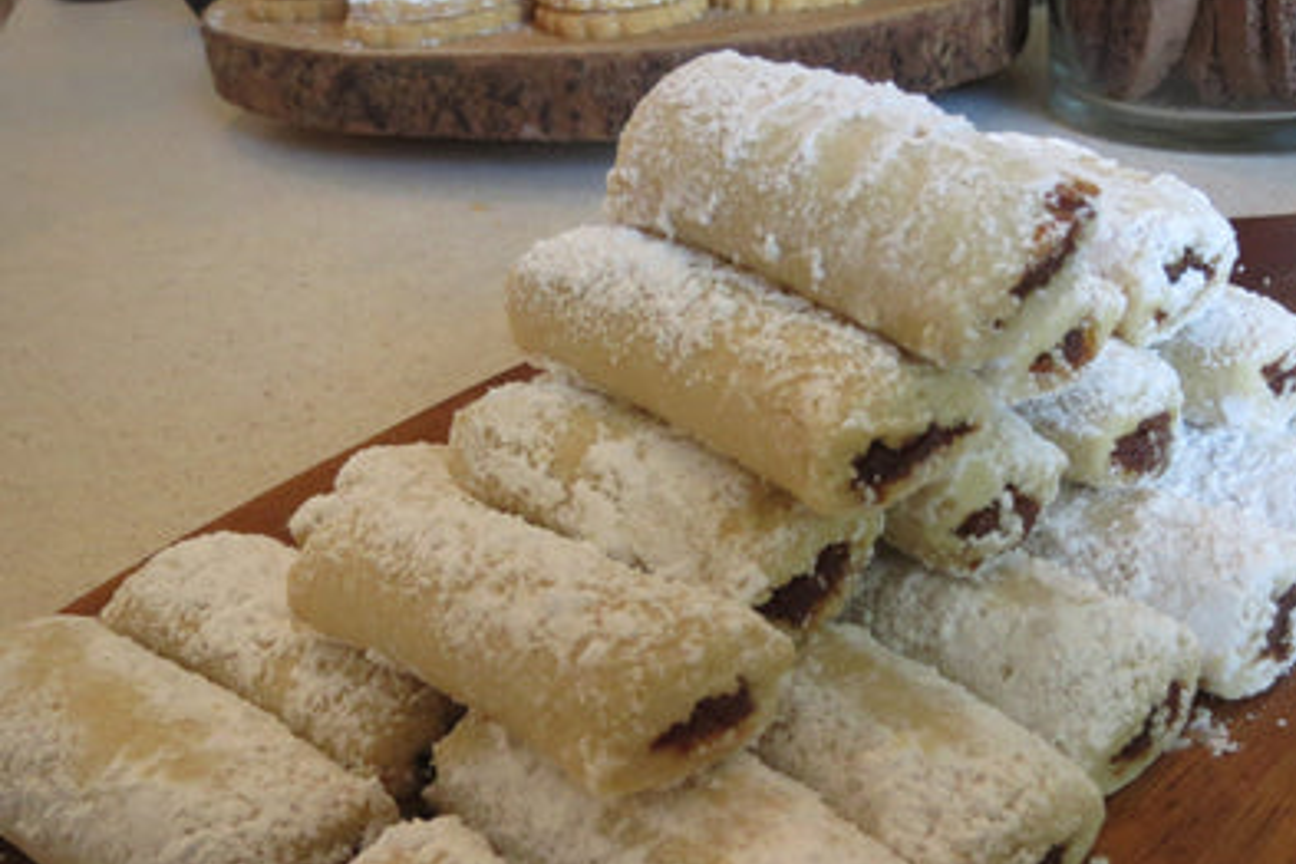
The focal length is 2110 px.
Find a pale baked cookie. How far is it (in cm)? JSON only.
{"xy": [539, 624], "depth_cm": 28.2}
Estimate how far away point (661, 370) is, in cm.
30.5
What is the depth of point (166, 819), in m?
0.29
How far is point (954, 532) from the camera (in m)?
0.31
